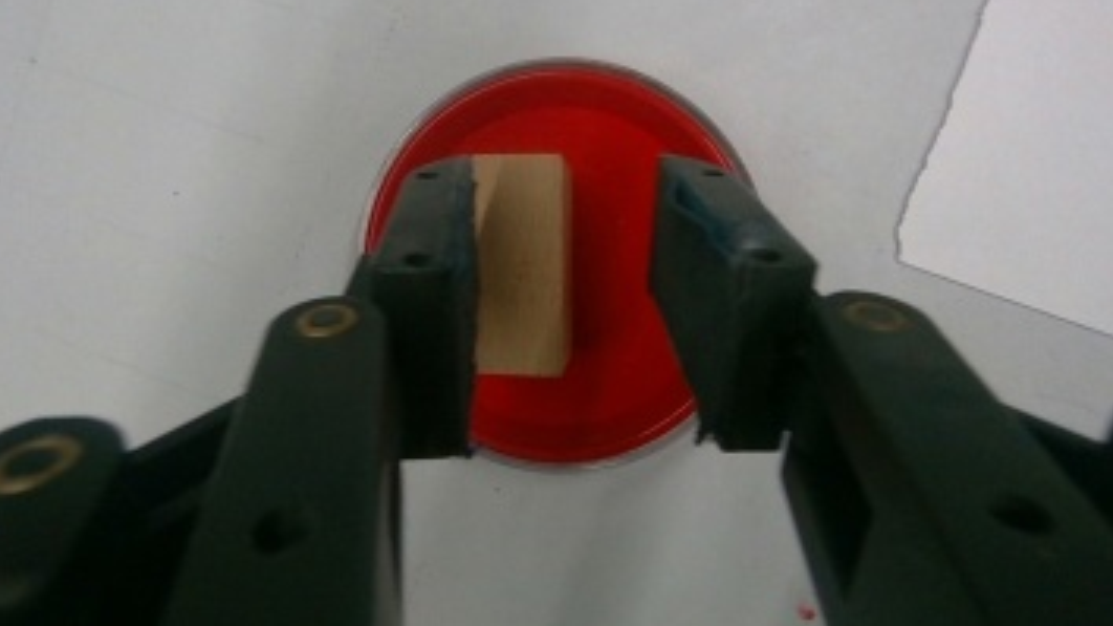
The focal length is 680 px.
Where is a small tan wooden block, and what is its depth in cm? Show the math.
Pixel: (520, 206)
Endpoints: (521, 155), (524, 372)
Apparent size = √((524 − 521)² + (372 − 155)²) = 217 px
Physical size ≈ 3.2 cm
Distance from the camera = focal length × physical size ÷ apparent size = 680 × 3.2 ÷ 217 = 10.0 cm
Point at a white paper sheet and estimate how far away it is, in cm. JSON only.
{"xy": [1048, 218], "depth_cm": 13.1}
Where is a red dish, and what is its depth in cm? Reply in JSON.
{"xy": [580, 108], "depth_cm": 13.1}
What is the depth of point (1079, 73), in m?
0.130
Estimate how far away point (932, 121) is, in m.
0.134
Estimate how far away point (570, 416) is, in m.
0.130
